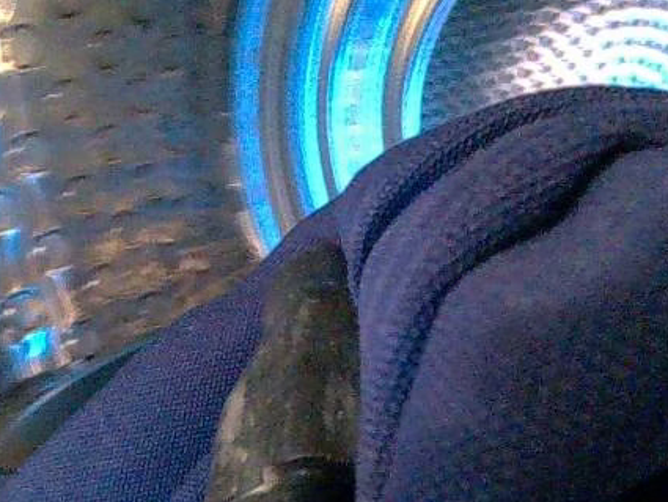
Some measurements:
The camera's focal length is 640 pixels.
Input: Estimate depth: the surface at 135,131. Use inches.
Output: roughly 17.4 in
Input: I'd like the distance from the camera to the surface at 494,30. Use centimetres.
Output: roughly 48.7 cm
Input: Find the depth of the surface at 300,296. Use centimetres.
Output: roughly 6.9 cm
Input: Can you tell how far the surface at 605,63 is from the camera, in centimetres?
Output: roughly 45.6 cm
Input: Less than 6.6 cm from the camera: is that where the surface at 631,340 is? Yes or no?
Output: yes
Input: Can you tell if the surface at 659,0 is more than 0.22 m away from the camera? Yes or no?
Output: yes
